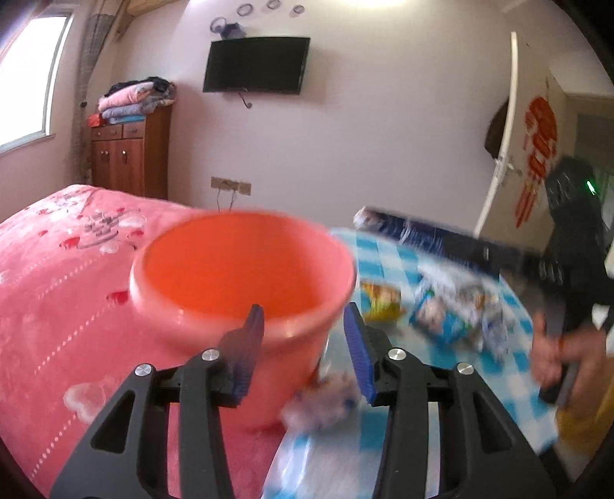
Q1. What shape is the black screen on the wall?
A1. A wide rectangle

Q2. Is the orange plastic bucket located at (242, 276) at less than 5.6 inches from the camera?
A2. nope

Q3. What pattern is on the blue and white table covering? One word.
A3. Checkered

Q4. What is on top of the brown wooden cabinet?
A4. A pile of folded fabric

